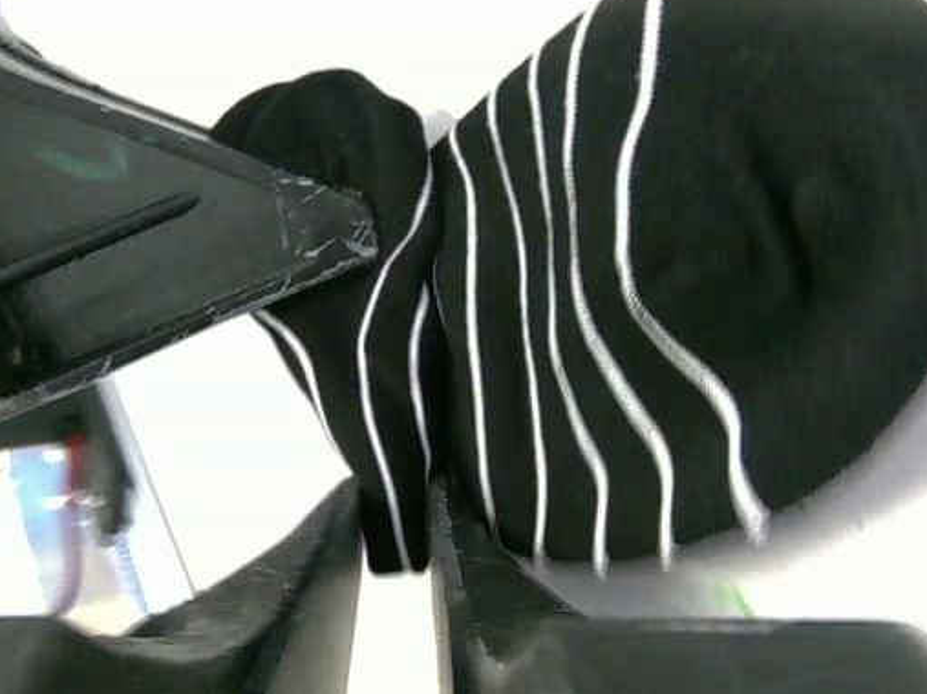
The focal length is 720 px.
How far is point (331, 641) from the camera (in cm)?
10.4
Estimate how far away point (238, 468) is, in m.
0.259
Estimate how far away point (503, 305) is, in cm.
12.7
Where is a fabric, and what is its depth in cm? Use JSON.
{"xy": [690, 256], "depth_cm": 9.6}
